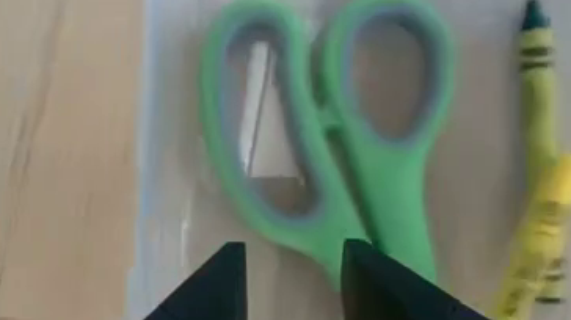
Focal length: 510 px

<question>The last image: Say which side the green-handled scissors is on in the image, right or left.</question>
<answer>Right.</answer>
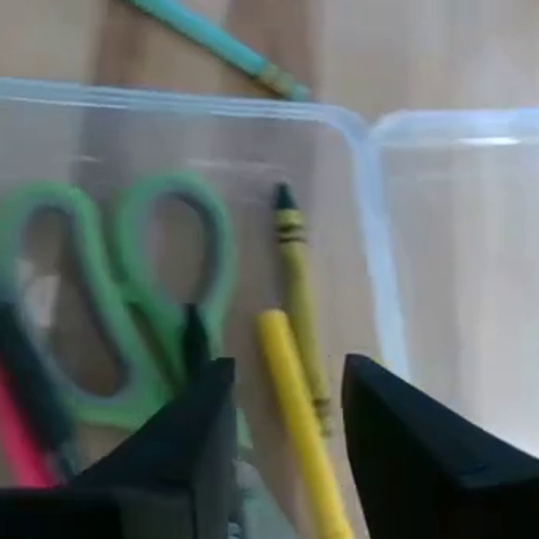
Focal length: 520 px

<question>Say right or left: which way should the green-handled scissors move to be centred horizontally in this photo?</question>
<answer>Right.</answer>
